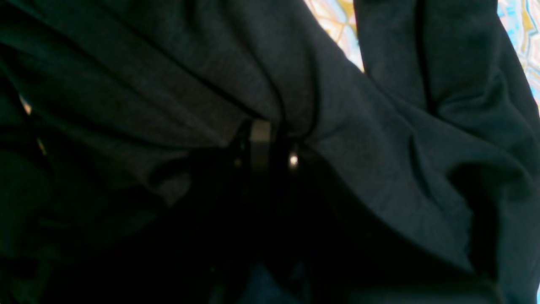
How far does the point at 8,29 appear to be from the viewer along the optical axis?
0.324ft

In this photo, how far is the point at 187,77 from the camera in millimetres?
110

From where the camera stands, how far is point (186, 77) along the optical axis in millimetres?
109

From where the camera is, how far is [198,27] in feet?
0.351

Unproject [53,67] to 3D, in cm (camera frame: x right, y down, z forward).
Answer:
(-9.8, -3.8, 10.3)

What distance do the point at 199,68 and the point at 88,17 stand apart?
0.054 meters

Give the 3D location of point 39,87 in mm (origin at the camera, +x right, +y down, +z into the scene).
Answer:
(-105, -29, 103)

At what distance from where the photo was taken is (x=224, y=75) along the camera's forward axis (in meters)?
0.109

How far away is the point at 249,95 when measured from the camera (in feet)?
0.363

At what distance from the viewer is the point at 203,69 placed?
10.9cm

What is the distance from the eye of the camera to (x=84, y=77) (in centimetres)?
10.4

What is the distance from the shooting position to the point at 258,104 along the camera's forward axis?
0.112 m

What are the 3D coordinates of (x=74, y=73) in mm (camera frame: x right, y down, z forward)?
(-89, -36, 104)
